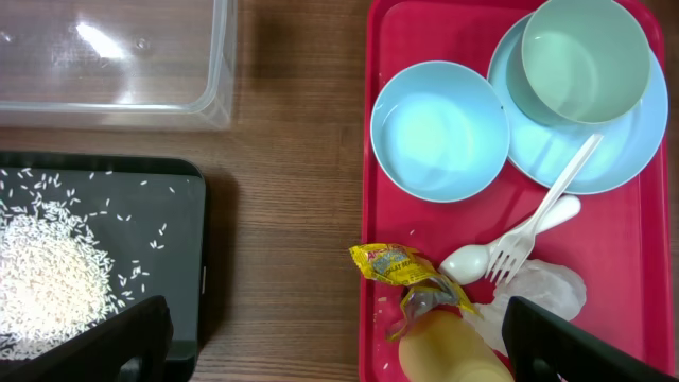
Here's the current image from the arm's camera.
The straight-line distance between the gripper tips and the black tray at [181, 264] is 10.1 inches.
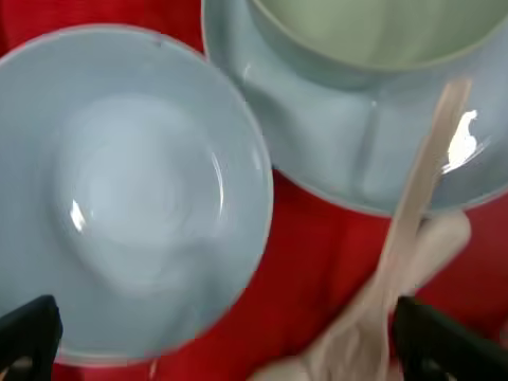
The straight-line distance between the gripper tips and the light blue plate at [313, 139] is 4.0 inches.
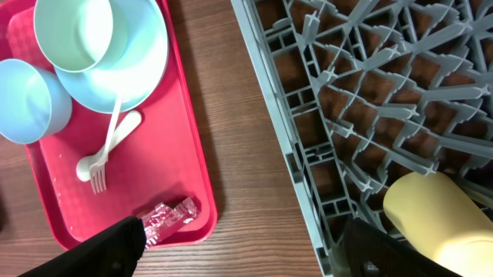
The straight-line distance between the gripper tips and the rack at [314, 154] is 9.0 inches.
